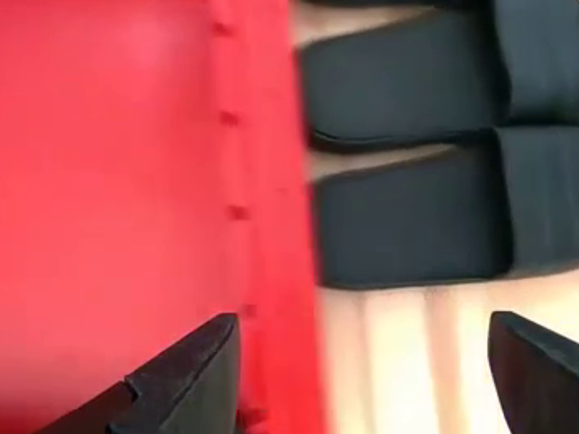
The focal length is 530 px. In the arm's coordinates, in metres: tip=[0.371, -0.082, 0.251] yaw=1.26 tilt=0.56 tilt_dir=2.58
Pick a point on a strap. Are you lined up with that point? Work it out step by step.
Strap: pixel (537, 4)
Going straight down, the gripper lands at: (313, 334)
Gap right in the image ≈ 0.170 m
Gap up in the image ≈ 0.223 m
Image right, in the arm's axes = (cos(yaw), sin(yaw)) = (cos(1.26), sin(1.26)) = (0.306, 0.952)
Image up, in the arm's axes = (-sin(yaw), cos(yaw)) = (-0.952, 0.306)
Move = gap right × image right + gap up × image up = 0.170 × (0.306, 0.952) + 0.223 × (-0.952, 0.306) = (-0.160, 0.230) m
New position = tip + move = (0.371, -0.082) + (-0.160, 0.230) = (0.211, 0.148) m
Length of the move = √((-0.160)² + 0.230²) = 0.280 m
Lined up (within 0.02 m)? 0.280 ≥ 0.02, so no
